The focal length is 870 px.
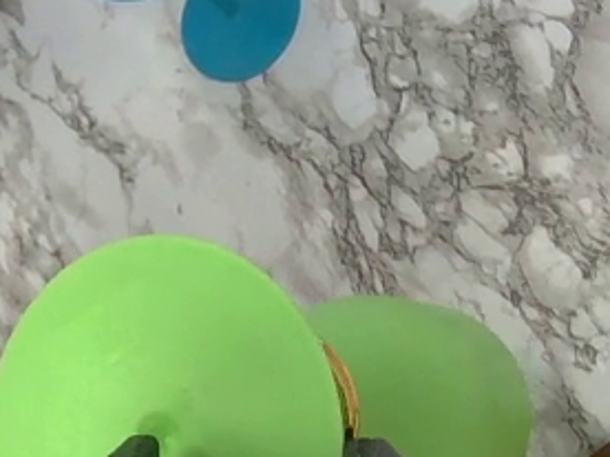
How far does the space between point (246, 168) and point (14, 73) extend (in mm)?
188

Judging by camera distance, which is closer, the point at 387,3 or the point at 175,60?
the point at 387,3

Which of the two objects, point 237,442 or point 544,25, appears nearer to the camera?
point 237,442

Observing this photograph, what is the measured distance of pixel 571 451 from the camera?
0.381 metres

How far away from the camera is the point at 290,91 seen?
1.560ft

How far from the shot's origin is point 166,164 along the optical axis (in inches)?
19.79

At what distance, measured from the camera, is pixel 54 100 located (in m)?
0.548

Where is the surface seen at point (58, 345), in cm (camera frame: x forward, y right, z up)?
(16.3, -4.7, -2.2)

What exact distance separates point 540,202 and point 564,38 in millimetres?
76

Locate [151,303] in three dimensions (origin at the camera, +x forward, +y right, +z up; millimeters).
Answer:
(156, -28, -14)

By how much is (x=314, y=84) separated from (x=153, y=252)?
12.73 inches

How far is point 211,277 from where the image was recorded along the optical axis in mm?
152

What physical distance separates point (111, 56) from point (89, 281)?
39.5 cm

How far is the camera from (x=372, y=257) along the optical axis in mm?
439

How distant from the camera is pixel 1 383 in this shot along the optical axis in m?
0.166

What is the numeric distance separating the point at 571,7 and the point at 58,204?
12.13 inches

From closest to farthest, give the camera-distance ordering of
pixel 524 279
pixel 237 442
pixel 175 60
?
pixel 237 442 → pixel 524 279 → pixel 175 60

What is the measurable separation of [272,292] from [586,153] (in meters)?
0.290

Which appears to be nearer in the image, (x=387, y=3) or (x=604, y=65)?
(x=604, y=65)

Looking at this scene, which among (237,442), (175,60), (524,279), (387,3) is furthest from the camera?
(175,60)

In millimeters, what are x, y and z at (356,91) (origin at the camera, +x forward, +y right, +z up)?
(458, 26, 69)

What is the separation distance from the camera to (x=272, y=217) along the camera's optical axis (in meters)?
0.467

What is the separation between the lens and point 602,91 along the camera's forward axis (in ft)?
1.328
